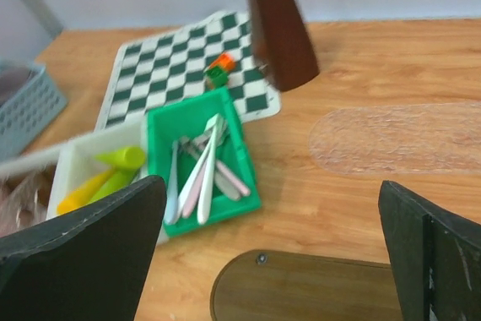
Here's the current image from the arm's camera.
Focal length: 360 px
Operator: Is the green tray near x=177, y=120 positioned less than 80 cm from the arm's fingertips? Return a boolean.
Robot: true
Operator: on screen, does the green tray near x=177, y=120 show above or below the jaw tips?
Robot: above
